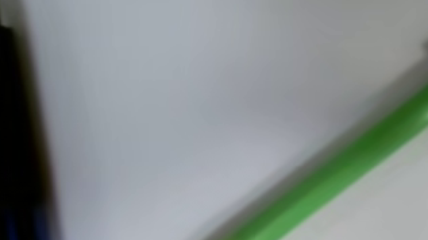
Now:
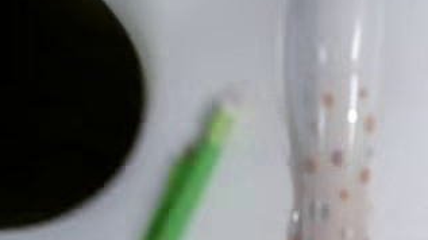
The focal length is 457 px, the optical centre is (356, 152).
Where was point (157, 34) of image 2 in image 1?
out of view
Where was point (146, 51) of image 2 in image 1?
out of view
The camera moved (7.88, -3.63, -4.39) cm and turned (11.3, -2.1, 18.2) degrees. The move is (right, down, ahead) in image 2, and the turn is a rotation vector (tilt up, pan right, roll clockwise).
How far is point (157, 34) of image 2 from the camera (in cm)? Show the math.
In image 1: out of view, so can't triangulate
Depth by eye ~ 15.4 cm
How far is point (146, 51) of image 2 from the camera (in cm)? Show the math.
In image 1: out of view, so can't triangulate
Depth by eye ~ 15.4 cm
